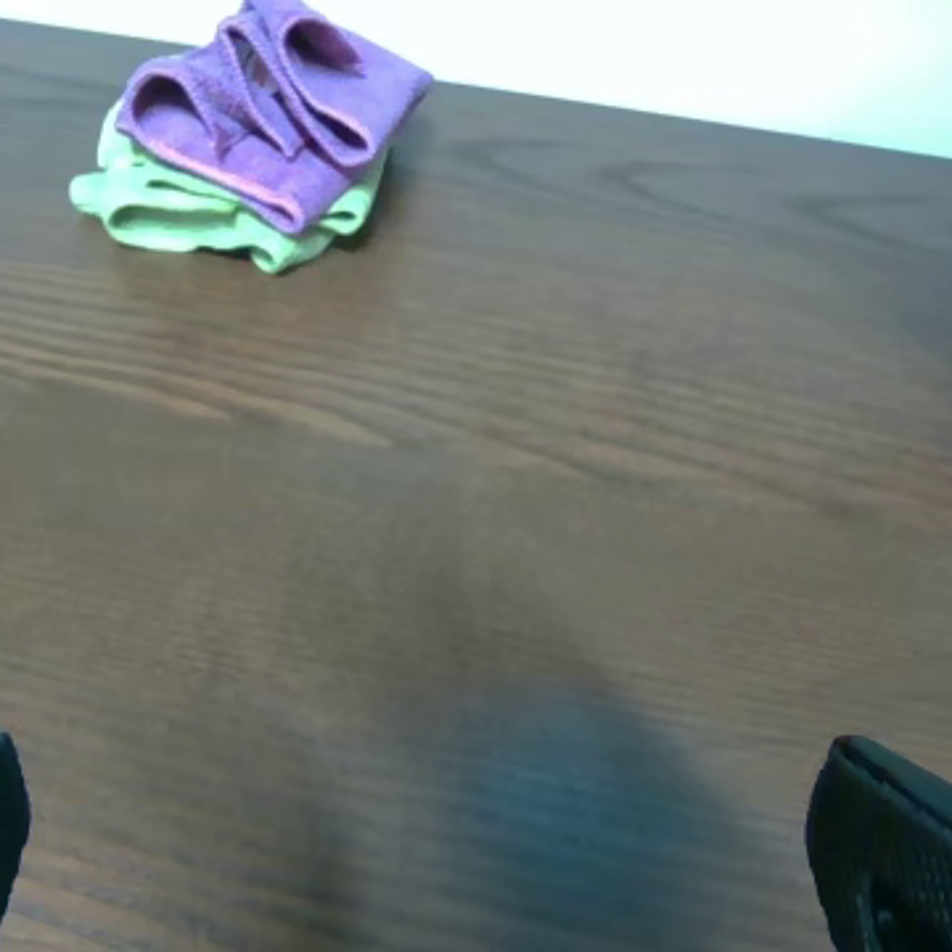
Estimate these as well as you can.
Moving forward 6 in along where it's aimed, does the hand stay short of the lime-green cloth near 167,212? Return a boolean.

true

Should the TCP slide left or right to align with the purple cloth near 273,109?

left

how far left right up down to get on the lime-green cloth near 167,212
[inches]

4.2 in to the left; 0.4 in up

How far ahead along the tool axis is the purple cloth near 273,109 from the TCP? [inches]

12.7 in

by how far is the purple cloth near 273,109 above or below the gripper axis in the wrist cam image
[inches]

2.1 in up

